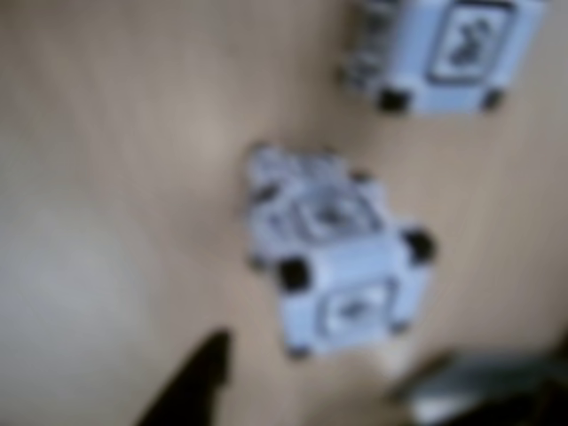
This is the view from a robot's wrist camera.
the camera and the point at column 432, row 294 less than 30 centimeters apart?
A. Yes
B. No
A
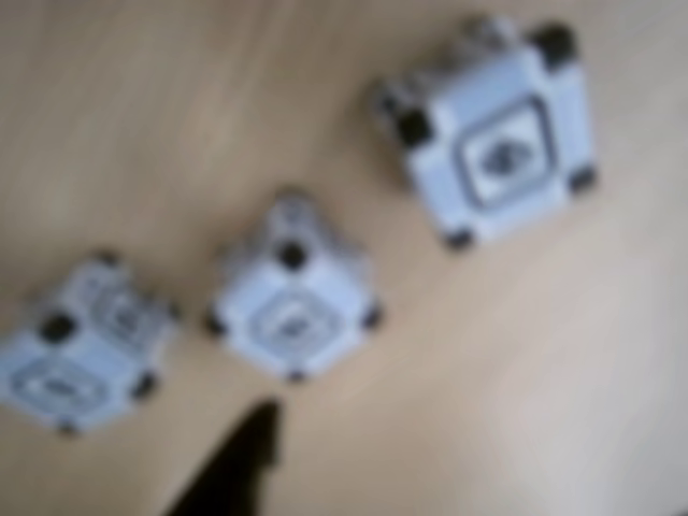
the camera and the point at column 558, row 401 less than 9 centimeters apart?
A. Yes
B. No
B
